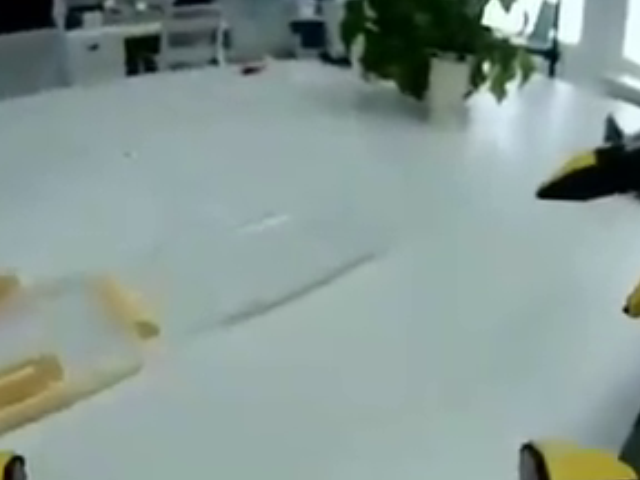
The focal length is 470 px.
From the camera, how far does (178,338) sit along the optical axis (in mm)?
282

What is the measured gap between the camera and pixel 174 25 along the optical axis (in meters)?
2.814

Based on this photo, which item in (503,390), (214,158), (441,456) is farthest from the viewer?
(214,158)

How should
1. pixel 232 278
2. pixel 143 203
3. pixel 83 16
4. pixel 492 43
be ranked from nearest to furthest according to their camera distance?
pixel 232 278 → pixel 143 203 → pixel 492 43 → pixel 83 16

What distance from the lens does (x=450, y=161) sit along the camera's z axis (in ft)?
2.065

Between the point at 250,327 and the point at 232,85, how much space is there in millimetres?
811

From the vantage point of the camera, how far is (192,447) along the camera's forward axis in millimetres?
214

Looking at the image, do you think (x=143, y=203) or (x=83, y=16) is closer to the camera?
(x=143, y=203)

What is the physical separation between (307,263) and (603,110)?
4.562 ft

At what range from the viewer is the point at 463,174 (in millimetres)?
593

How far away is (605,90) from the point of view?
4.426 meters

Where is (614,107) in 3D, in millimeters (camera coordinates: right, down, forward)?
(1015, -441, 1340)

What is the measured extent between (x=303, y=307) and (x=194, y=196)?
0.203 metres

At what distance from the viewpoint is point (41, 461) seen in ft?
0.613

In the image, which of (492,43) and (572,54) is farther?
(572,54)

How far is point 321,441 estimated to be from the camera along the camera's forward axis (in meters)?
0.227

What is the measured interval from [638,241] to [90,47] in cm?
299.2

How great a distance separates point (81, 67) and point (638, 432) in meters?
3.061

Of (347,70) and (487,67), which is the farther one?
(347,70)

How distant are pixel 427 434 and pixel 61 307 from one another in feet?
0.818

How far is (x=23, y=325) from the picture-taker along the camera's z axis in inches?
10.54

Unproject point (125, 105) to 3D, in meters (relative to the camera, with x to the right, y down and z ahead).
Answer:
(-0.356, -0.250, 0.796)

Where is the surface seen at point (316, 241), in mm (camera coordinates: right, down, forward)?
(-3, 1, 404)
